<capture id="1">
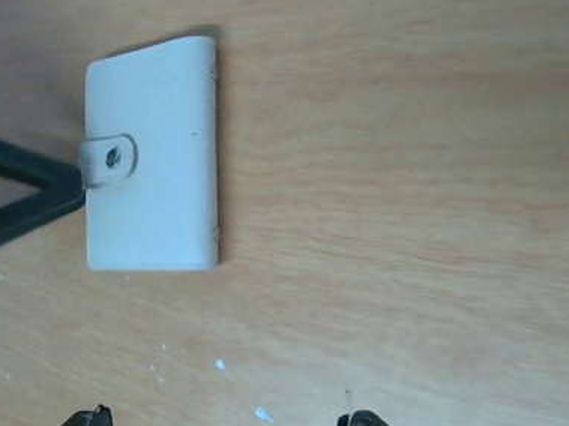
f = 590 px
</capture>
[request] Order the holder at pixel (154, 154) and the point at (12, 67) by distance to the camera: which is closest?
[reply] holder at pixel (154, 154)
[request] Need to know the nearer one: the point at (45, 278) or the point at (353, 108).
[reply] point at (353, 108)
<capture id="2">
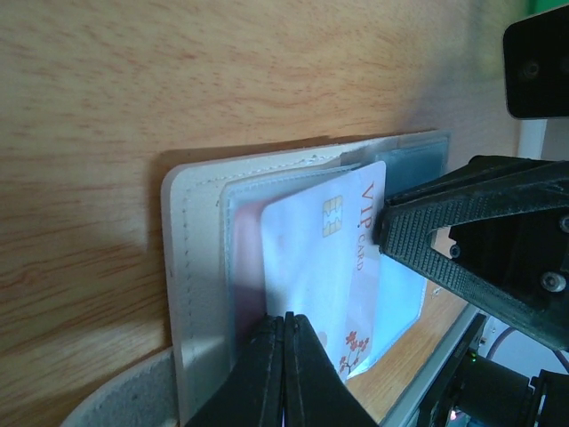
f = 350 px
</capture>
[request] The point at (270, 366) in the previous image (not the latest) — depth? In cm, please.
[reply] 25.5
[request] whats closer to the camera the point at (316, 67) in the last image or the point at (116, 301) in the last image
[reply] point at (116, 301) in the last image
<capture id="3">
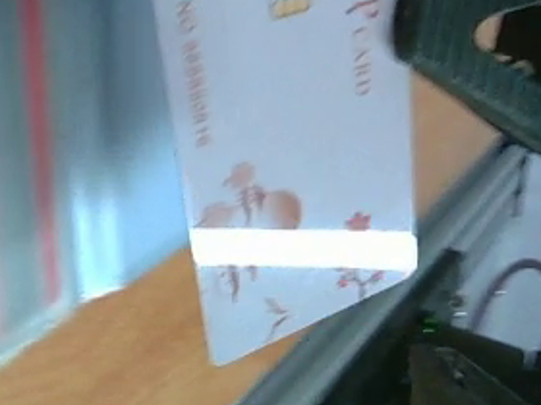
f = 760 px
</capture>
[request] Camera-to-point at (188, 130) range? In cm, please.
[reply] 13.5
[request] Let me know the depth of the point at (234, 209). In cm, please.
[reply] 14.6
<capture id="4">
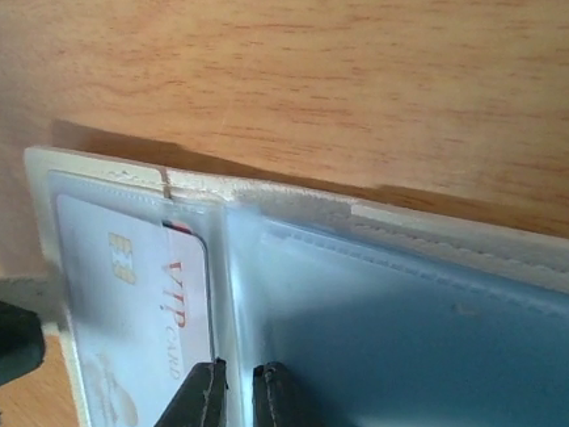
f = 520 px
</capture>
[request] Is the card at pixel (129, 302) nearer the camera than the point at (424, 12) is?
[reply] No.
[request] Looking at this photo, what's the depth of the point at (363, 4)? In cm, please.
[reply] 7.2
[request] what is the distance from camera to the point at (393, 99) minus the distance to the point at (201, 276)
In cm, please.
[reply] -2.6
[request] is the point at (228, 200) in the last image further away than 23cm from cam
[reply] No.
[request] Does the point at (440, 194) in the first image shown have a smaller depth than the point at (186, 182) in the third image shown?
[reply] No.
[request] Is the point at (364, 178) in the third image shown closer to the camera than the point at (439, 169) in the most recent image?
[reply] No.
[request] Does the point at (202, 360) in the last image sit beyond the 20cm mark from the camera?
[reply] No.
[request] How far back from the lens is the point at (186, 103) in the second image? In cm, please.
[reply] 6.7
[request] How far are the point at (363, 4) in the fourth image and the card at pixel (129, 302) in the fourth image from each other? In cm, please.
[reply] 8.4
